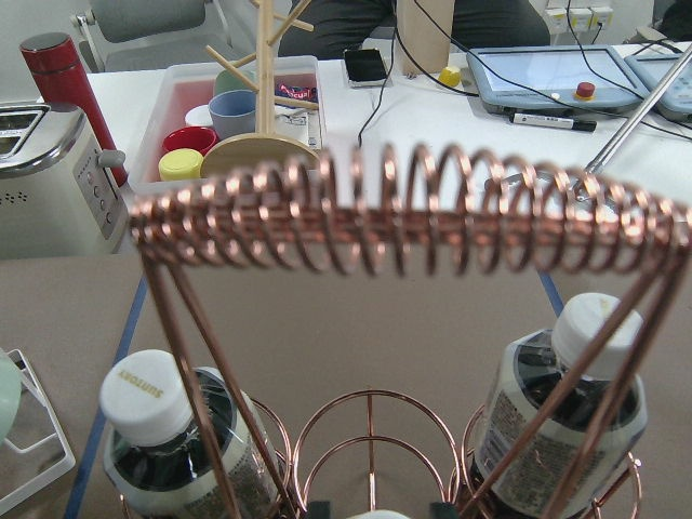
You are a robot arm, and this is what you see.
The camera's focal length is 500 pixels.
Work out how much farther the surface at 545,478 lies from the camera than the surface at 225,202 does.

13.6 centimetres

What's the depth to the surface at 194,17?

200.1 centimetres

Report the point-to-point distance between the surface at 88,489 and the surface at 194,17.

203.8 centimetres

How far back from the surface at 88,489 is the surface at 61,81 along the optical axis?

28.5 centimetres

